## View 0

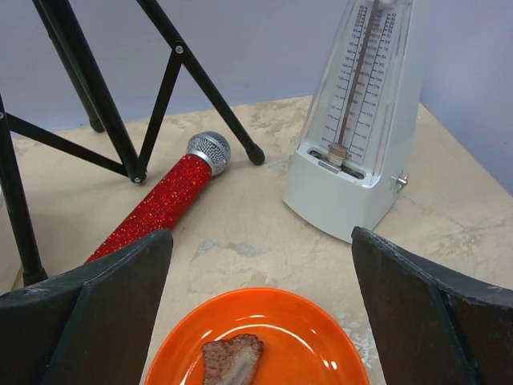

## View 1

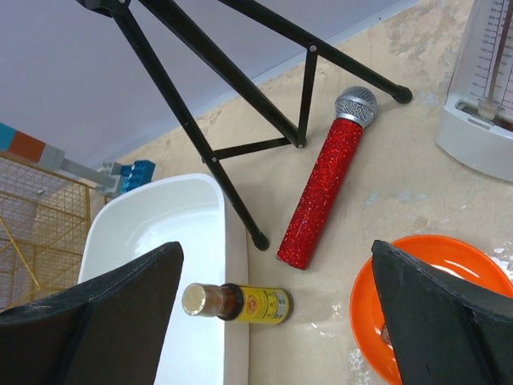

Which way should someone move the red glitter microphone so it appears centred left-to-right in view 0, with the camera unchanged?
Right.
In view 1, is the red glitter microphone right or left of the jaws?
Right.
